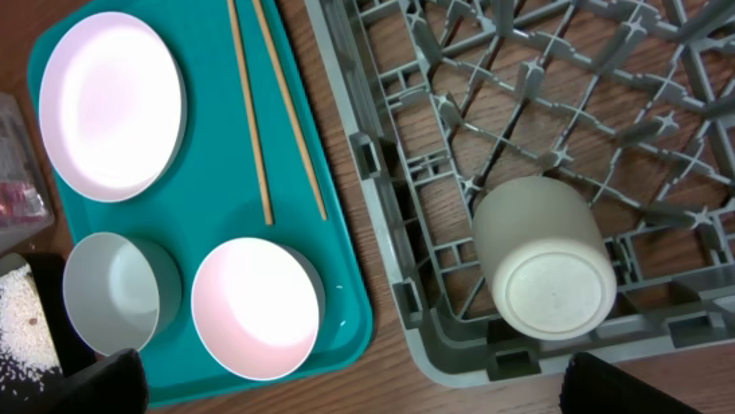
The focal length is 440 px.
what is distance between the point at 620,59 and the white cup @ 544,258
Use millimetres. Answer in JSON.
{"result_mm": 151}
How much distance separates the camera from the white cup @ 544,258, in millimetres? Answer in JSON.
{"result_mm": 207}
Find the distance between the point at 551,143 and the camera. Use millimetres. Answer in JSON.
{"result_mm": 328}
Tell me the distance between the point at 630,295 and the point at 94,339. Use millimetres. Answer in JSON.
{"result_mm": 469}
How much distance separates the camera from the point at 370,124, in millimetres? Answer in JSON.
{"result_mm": 294}
Check which of the point at 94,339 and the point at 630,295 is farther from the camera. Answer in JSON.
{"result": "point at 94,339"}
